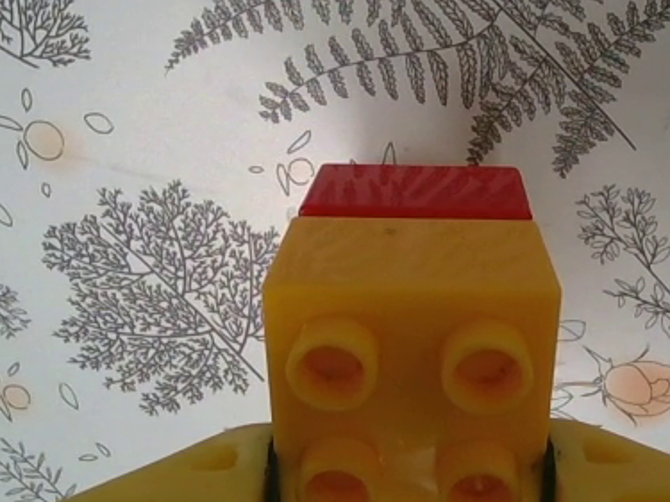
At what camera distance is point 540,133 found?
0.142 meters

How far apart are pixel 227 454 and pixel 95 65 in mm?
99

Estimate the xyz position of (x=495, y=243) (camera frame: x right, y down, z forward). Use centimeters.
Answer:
(2.0, -0.1, 8.5)

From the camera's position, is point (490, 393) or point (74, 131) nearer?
point (490, 393)

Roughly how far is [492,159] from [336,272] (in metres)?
0.076

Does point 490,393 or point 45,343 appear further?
point 45,343

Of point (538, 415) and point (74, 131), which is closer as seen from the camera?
point (538, 415)

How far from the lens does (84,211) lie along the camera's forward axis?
166 mm

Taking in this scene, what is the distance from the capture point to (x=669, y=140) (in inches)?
5.46

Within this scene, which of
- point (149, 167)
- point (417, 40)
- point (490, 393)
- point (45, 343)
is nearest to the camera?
point (490, 393)

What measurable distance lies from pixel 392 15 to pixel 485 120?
2.9 cm

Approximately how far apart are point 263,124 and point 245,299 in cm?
4.3

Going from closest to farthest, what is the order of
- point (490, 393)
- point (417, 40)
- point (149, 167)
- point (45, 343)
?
point (490, 393) → point (417, 40) → point (149, 167) → point (45, 343)

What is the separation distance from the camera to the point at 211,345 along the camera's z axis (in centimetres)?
17.6

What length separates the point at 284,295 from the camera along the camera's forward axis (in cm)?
8.0

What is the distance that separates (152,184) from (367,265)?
0.299 ft

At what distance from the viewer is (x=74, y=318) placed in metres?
0.179

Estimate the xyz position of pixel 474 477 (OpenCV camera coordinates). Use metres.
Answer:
(0.017, 0.027, 0.084)

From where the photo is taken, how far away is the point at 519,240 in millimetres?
86

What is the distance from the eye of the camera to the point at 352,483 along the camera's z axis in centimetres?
8.6

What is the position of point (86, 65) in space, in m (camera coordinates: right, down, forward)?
(-0.053, -0.040, 0.151)

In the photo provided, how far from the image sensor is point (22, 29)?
0.149 m

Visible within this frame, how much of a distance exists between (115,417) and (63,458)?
22 millimetres
